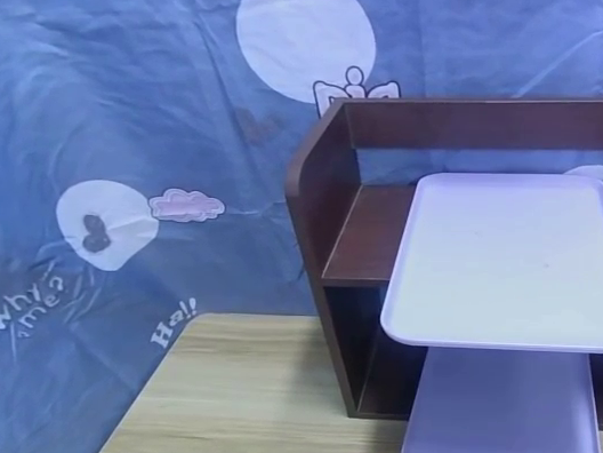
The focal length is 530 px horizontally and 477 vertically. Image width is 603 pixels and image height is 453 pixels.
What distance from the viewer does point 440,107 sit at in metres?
0.577

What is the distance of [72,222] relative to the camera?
27.55 inches

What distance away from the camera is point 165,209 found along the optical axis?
0.750 metres

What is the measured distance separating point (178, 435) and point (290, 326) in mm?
243

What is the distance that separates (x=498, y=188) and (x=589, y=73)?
0.534ft

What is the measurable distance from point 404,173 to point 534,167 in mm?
159

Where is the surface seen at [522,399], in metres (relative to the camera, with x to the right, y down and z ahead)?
(0.259, 0.230, 0.578)

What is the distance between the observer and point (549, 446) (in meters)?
0.512

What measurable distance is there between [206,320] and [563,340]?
2.040ft

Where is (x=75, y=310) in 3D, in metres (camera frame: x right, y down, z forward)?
(-0.254, 0.111, 0.692)

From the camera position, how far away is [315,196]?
51.6cm

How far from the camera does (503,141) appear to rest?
593 millimetres

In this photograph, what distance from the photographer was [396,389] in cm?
66.0

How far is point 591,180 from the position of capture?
56.6 centimetres

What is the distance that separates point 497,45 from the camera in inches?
20.97

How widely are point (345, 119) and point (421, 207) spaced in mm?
133

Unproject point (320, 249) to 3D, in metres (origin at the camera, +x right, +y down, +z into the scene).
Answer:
(0.018, 0.025, 0.527)
